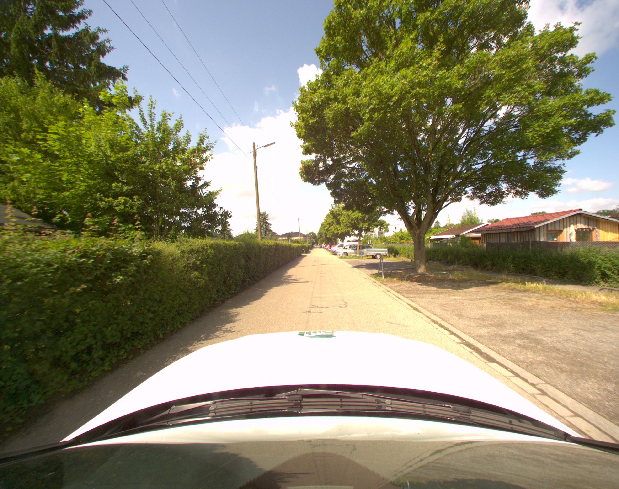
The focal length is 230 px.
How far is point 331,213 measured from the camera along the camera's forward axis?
1518 inches

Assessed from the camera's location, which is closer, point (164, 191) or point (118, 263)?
point (118, 263)

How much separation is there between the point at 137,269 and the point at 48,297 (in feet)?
3.09

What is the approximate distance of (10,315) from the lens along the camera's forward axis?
2.07 metres

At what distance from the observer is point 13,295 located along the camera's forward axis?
7.11 ft

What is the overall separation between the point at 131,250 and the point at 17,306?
1320 mm

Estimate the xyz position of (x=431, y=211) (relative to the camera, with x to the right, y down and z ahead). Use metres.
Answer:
(4.73, -1.27, 9.32)

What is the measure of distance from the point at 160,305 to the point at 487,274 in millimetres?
12053

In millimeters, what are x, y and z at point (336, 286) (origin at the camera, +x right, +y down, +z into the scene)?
(796, 1525, 8300)

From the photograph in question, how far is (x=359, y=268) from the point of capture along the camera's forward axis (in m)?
14.3

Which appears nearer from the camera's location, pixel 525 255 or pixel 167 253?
pixel 167 253

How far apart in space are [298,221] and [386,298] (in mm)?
44827

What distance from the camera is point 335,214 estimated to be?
4051cm

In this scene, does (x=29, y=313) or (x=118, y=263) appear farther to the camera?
(x=118, y=263)

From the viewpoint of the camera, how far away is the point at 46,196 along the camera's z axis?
22.4 ft

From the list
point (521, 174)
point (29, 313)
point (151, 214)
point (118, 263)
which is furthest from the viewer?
point (521, 174)

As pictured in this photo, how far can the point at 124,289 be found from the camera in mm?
3330

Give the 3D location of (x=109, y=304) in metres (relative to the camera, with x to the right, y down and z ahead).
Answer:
(-2.69, 0.80, 3.06)

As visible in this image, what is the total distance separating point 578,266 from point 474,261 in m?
5.38

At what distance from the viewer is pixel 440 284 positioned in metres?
8.24

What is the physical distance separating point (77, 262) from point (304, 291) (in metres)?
5.53

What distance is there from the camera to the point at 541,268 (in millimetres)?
9518

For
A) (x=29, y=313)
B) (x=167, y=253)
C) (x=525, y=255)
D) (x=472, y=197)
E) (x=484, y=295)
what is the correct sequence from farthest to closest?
(x=472, y=197), (x=525, y=255), (x=484, y=295), (x=167, y=253), (x=29, y=313)
